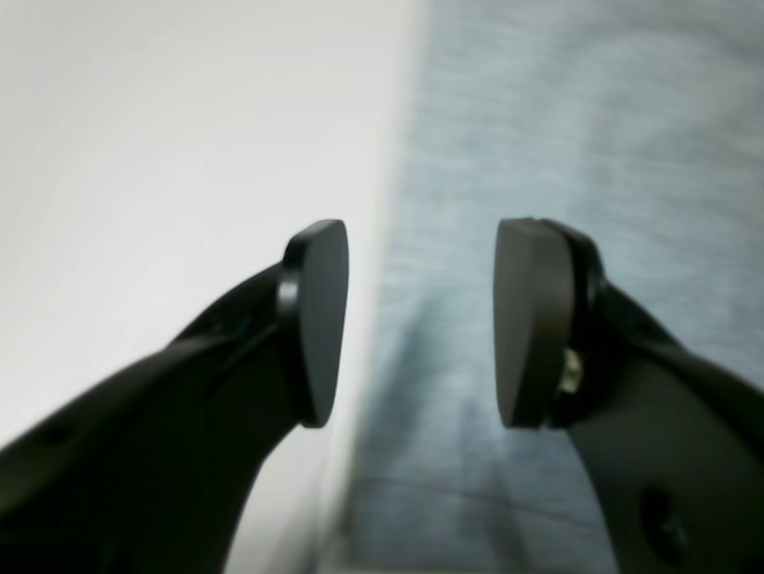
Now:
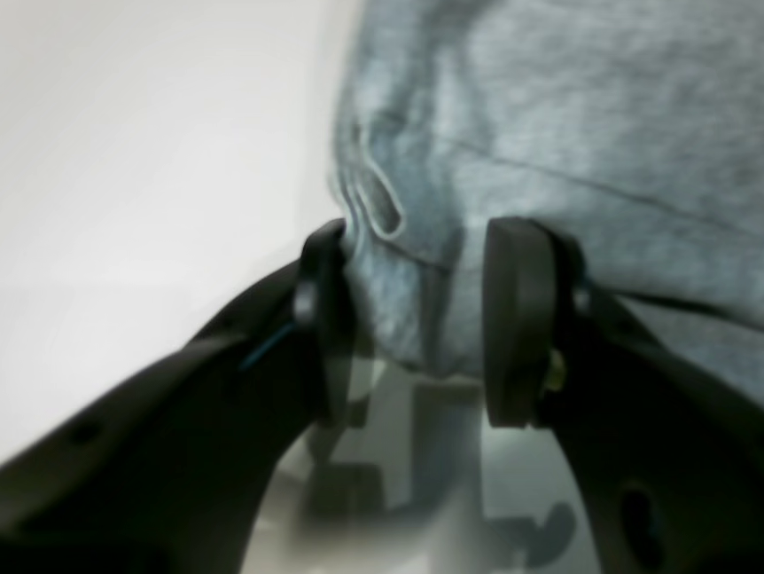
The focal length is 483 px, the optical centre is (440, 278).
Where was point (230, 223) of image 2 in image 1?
[268, 84]
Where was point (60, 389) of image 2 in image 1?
[168, 160]
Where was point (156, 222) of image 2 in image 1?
[226, 80]
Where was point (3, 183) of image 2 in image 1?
[139, 56]
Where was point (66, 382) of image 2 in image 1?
[171, 157]
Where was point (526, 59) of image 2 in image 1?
[419, 21]
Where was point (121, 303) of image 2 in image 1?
[206, 118]
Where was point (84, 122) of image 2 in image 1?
[186, 32]
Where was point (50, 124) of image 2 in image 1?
[167, 31]
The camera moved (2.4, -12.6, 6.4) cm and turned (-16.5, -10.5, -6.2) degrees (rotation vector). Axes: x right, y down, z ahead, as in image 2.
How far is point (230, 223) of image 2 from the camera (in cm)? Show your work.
Match in image 1: (268, 84)
Lens distortion: small
With the camera's turn undone = (268, 84) rotated by (16.5, 10.5, 6.2) degrees = (374, -106)
Shift in y = -106 − 223 = -329 px
Pixels from centre = -106 − 278 = -384 px
Depth = (focal length × move down − pixels from centre × move ahead) / shift = (483 × (-12.6) − (-384) × 6.4) / (-329) = (-6085.8 − (-2457.6)) / (-329) = -3628.2 / (-329) = 11.0 cm
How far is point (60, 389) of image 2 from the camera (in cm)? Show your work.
Match in image 1: (168, 160)
Lens distortion: small
With the camera's turn undone = (168, 160) rotated by (16.5, 10.5, 6.2) degrees = (271, -12)
Shift in y = -12 − 389 = -401 px
Pixels from centre = -12 − 278 = -290 px
Depth = (focal length × move down − pixels from centre × move ahead) / shift = (483 × (-12.6) − (-290) × 6.4) / (-401) = (-6085.8 − (-1856)) / (-401) = -4229.8 / (-401) = 10.5 cm
